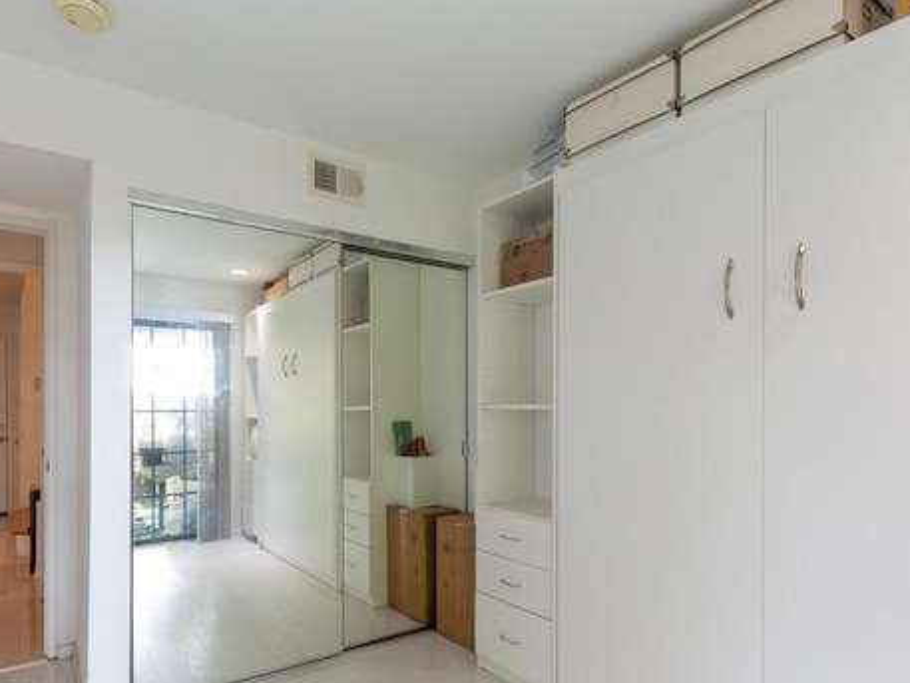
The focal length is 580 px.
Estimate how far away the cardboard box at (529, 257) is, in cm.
257.5
